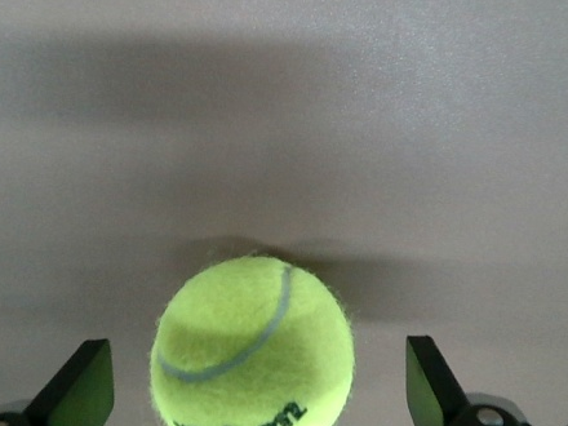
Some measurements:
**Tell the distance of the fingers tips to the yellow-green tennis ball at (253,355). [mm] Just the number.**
20

